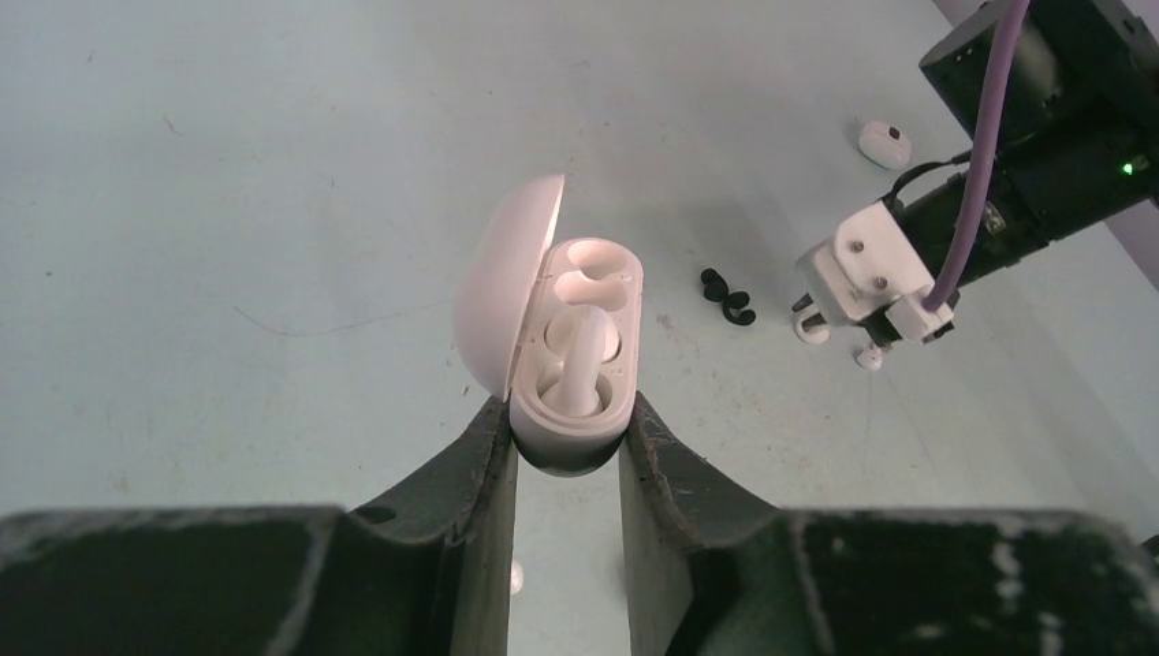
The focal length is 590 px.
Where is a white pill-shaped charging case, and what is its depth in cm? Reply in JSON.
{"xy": [537, 304], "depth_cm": 12.6}
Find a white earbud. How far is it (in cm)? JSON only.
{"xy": [573, 397], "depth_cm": 11.0}
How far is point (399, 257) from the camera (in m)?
0.388
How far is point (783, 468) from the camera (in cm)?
40.2
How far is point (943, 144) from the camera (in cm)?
64.4
